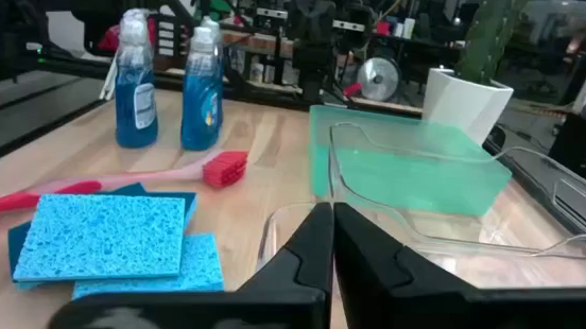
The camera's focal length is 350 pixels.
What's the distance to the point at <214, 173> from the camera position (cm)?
41.6 cm
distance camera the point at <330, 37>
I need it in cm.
53.5 cm
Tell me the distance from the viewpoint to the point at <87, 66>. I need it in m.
0.726 m
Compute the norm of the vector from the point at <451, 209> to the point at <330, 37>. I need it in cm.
31.2 cm
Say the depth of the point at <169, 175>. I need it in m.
0.421 m
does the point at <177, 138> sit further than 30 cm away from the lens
yes
